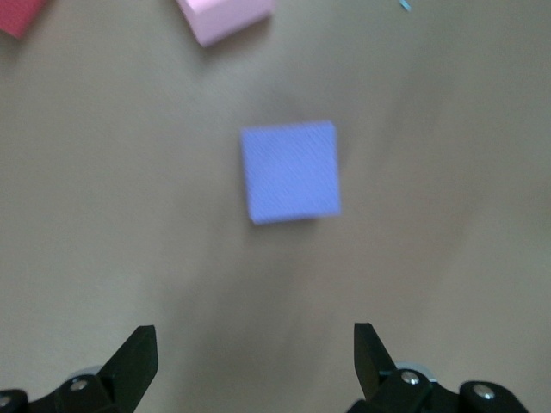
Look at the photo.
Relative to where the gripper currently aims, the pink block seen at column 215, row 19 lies 0.029 meters left and 0.176 meters up.
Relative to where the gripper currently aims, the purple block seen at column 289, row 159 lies 0.019 meters right and 0.084 meters up.
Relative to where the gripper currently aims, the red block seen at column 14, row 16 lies 0.164 meters left and 0.179 meters up.
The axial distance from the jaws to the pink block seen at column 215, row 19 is 0.073 meters.
